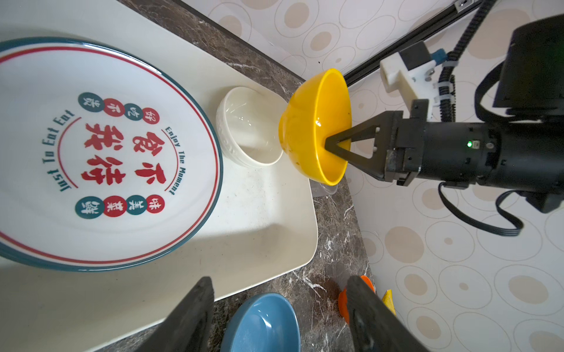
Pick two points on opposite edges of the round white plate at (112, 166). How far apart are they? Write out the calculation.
Physical span ~ 19.5 cm
Opposite edges: (111, 48), (111, 269)
Apparent span = 269 - 48 = 221 px
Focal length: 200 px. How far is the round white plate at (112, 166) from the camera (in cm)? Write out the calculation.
Depth = focal length * physical span / apparent span = 200 * 19.5 / 221 = 17.6 cm
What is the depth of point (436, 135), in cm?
19.1
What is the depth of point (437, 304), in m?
0.56
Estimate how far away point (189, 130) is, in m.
0.25
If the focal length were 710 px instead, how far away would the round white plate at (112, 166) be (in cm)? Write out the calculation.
Depth = focal length * physical span / apparent span = 710 * 19.5 / 221 = 62.6 cm
